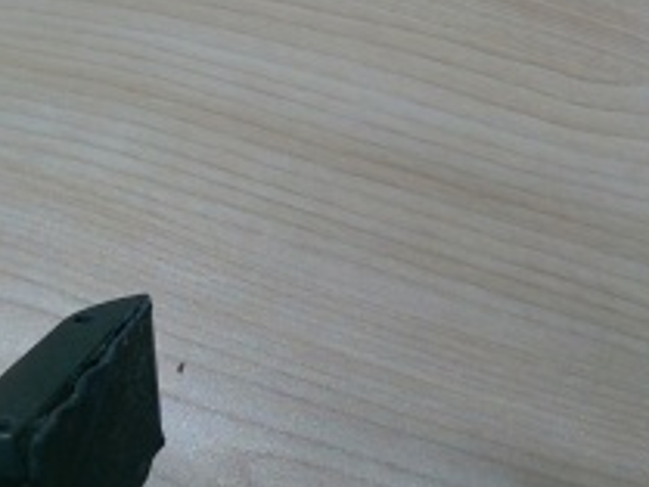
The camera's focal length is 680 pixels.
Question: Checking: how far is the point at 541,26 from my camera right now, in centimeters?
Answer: 19.2 centimeters

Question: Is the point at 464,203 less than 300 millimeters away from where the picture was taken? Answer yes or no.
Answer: yes

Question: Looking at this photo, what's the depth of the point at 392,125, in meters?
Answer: 0.171 meters

